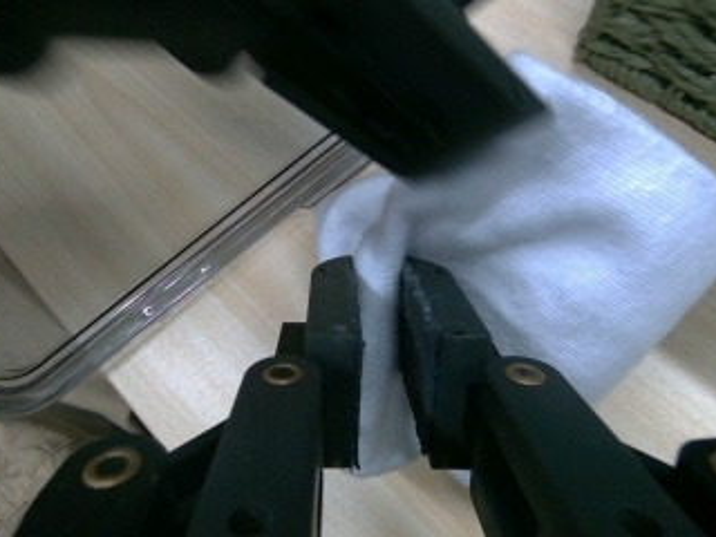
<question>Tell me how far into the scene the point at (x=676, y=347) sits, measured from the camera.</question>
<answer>13.4 cm</answer>
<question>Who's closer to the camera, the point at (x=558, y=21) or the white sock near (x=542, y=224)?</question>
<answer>the white sock near (x=542, y=224)</answer>
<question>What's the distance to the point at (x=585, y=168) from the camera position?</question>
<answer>8.2 cm</answer>
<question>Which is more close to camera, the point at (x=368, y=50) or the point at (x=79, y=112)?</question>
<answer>the point at (x=368, y=50)</answer>
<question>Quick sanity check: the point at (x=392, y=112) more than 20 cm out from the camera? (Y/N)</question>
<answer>N</answer>
